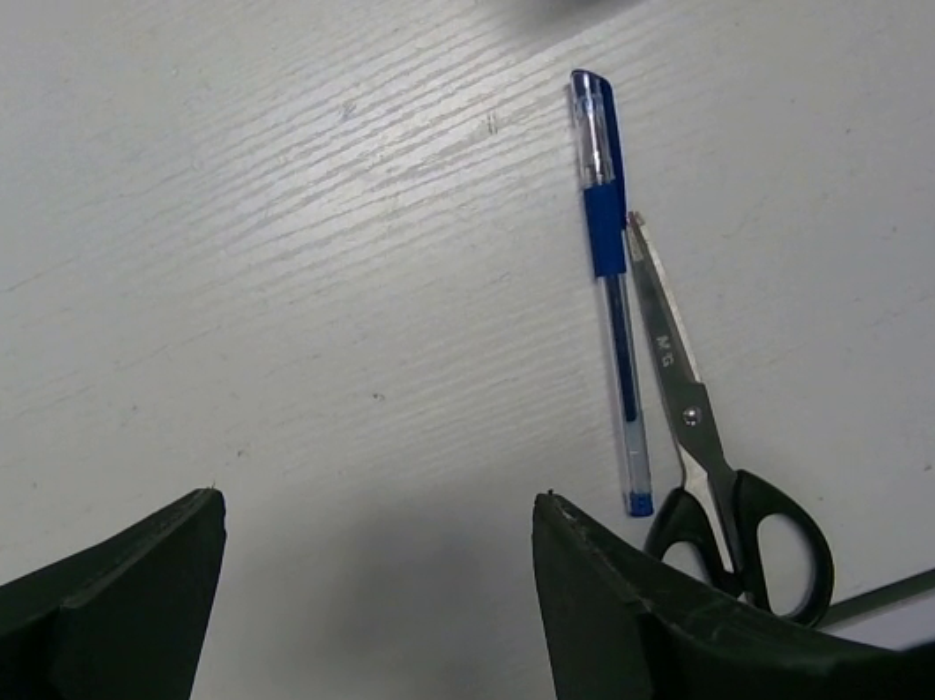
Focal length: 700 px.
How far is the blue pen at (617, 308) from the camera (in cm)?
23.1
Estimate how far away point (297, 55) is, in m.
0.228
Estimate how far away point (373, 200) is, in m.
0.234
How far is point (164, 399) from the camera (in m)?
0.250
